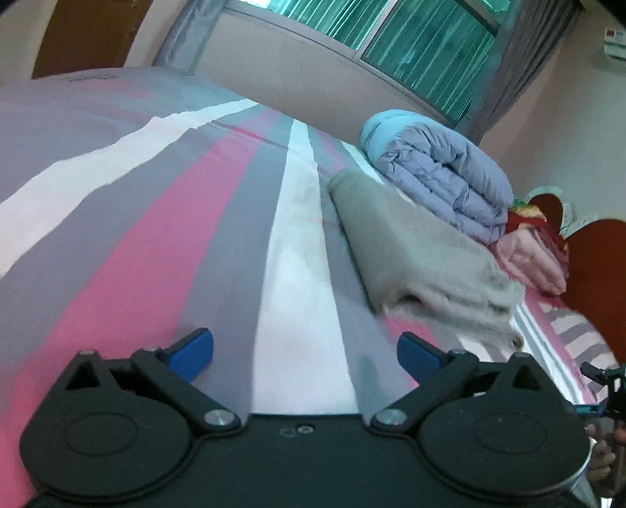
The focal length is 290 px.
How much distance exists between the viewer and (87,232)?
13.3cm

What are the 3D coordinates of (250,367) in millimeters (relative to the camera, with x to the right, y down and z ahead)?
(-27, 47, 128)

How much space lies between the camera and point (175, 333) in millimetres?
121

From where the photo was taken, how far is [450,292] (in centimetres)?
22.5

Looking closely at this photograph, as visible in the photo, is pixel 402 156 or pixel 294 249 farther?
pixel 402 156

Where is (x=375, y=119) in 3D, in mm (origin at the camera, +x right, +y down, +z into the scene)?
(267, -580, 1029)

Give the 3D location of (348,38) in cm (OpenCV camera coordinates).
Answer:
(36.7, -204.7, 201.6)

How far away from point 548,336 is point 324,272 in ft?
2.17

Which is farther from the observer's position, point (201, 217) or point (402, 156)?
point (402, 156)

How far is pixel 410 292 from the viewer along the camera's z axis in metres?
0.21

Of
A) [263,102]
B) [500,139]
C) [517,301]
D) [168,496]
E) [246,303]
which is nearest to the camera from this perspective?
[168,496]

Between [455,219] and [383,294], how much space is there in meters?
0.75

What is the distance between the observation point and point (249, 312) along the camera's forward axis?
155 millimetres

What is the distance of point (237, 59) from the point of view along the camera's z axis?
1197 mm

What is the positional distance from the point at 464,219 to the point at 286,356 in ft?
2.90

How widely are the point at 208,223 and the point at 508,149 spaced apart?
2.17 m

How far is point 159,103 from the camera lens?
15.44 inches

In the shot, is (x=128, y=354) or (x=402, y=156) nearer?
(x=128, y=354)

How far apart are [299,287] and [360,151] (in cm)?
96.2

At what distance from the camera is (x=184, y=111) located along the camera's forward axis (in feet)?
1.35

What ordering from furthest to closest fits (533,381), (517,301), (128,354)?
(517,301)
(128,354)
(533,381)

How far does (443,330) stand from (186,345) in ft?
0.72

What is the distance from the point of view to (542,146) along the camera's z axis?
1.28 metres
